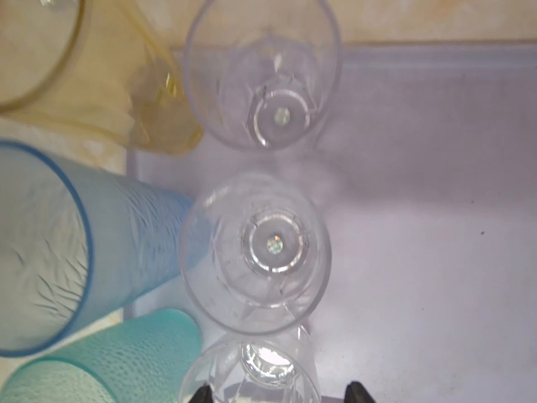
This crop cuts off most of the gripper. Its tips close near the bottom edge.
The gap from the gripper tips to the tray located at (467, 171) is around 21 cm.
